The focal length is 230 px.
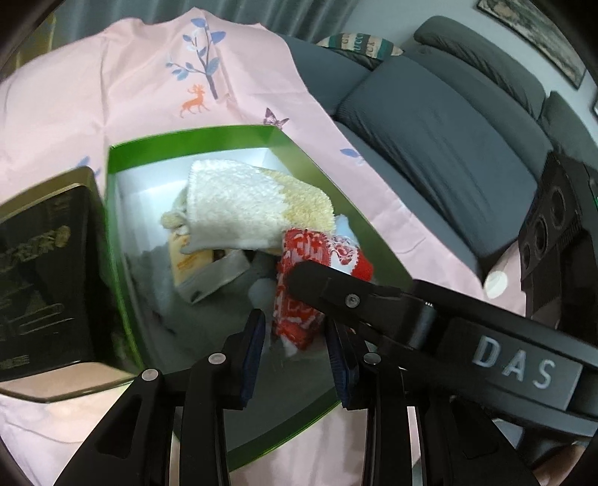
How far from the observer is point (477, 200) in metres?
0.44

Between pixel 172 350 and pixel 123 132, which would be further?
pixel 123 132

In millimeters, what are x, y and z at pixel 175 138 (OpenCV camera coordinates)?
(-126, -122, 194)

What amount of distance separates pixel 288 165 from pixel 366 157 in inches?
14.46

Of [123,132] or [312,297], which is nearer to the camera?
[312,297]

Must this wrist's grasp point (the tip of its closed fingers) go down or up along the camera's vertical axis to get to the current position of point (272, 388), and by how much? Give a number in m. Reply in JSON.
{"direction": "down", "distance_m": 0.066}

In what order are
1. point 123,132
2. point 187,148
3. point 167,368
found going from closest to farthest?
point 167,368 → point 187,148 → point 123,132

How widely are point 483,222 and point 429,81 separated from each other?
1.499 ft

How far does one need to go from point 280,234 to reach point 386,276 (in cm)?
11.9

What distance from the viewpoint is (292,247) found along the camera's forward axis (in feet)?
0.36

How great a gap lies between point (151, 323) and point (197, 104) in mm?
389

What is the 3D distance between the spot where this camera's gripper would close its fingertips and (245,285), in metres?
0.04

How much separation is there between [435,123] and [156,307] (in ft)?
2.32

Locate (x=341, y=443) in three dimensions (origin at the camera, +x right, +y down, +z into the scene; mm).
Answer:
(38, 162, 146)

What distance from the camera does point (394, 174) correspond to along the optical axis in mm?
549

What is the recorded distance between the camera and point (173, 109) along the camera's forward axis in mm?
312

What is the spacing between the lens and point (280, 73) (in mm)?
401

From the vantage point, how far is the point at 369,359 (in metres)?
0.07

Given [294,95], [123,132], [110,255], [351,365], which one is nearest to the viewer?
[351,365]

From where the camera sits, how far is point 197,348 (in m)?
0.14

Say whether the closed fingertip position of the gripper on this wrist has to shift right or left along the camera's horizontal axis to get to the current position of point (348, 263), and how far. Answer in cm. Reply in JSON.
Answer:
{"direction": "right", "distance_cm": 2.6}

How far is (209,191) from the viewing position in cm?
12.6

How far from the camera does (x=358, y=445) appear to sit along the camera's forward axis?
0.15 m

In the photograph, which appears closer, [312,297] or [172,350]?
[312,297]

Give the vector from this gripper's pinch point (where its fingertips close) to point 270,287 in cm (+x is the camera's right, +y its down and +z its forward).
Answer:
(-1.5, -1.5, 0.8)

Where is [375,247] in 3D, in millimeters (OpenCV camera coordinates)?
(71, -7, 199)

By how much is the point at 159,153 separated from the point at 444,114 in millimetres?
687
